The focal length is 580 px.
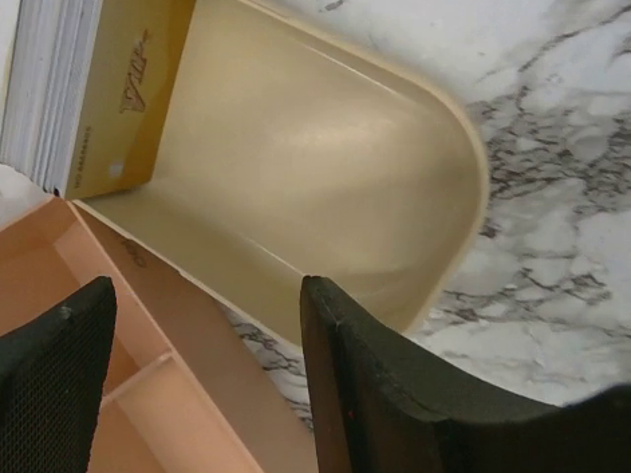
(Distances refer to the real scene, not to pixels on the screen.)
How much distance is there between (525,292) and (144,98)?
163 mm

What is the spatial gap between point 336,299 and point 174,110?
151mm

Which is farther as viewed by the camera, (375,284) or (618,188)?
(375,284)

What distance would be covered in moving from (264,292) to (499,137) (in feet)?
0.34

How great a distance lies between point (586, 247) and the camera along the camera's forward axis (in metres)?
0.21

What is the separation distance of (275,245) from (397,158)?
0.207 feet

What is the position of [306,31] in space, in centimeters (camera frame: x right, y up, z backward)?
(-0.4, 7.2, -20.1)

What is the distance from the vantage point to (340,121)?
225mm

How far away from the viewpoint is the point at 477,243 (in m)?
0.22

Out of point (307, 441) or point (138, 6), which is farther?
point (307, 441)

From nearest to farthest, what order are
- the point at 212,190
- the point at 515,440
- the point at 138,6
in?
the point at 515,440 < the point at 138,6 < the point at 212,190

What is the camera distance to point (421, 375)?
8.6 centimetres

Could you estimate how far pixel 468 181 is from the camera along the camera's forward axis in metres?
0.22

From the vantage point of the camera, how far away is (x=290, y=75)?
0.23 meters

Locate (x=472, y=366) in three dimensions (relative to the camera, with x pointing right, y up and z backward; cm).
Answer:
(5.9, -5.0, -23.7)

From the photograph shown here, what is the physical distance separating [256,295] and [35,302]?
115 mm

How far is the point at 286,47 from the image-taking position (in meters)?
0.22

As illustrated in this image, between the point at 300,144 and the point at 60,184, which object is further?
the point at 300,144

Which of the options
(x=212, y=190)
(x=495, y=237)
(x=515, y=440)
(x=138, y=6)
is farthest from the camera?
(x=212, y=190)

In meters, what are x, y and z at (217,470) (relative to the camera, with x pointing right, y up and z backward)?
(-0.044, -0.104, -0.256)

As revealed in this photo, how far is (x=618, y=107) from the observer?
0.655 feet

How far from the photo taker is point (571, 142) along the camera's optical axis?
20.6 cm

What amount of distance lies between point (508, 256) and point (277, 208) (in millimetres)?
89
